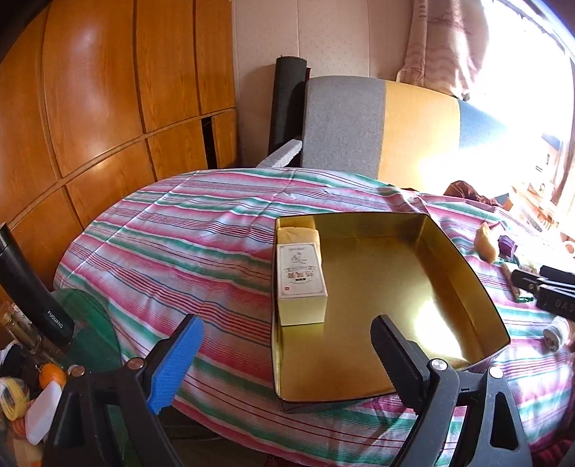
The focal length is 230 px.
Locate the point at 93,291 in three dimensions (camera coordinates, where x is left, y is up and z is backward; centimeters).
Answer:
(35.1, -9.5, -28.9)

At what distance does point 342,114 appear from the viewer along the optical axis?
3.093 feet

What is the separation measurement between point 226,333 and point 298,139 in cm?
104.2

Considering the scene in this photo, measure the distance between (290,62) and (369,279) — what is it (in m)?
1.186

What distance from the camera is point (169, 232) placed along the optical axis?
1.415 ft

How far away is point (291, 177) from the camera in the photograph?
1.954 ft

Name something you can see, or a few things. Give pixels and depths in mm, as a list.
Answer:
- gold tin tray (386, 283): 305 mm
- yellow sponge block (298, 236): 345 mm
- striped bedcover (176, 230): 437 mm
- white carton (301, 285): 241 mm

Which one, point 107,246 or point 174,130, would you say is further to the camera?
point 174,130

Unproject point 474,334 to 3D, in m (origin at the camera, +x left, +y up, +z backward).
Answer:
(-0.263, -0.133, -0.213)

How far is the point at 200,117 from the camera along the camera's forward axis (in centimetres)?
99.9

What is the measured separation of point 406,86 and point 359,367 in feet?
3.752

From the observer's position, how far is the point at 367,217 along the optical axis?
371 mm

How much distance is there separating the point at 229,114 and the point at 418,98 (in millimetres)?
1039

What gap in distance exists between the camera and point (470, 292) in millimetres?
241

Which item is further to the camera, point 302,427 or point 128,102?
point 128,102

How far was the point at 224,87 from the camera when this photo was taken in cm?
111.7

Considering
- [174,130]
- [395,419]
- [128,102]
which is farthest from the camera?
[174,130]

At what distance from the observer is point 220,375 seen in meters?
0.203
